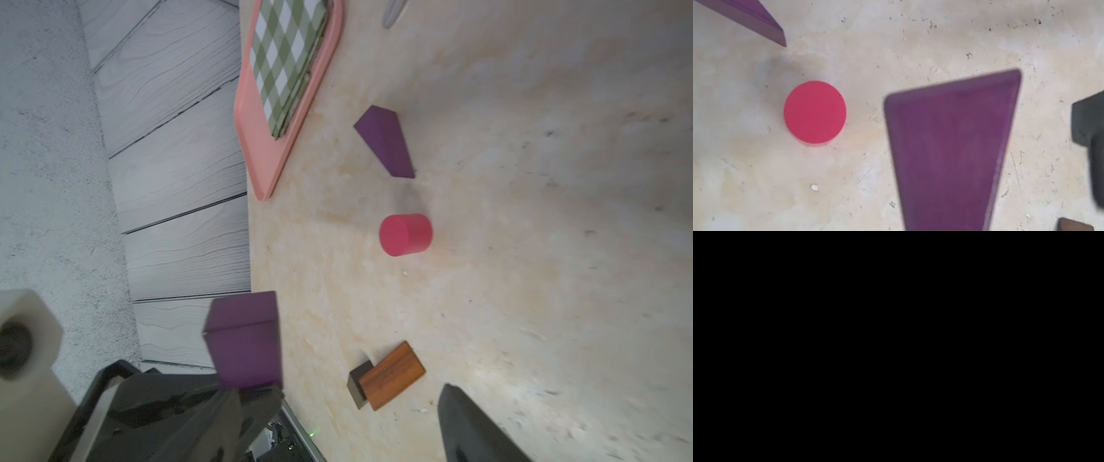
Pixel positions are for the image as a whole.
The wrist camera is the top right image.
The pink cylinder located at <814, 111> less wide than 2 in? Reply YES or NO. YES.
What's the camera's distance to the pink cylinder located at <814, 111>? Looks like 7 in.
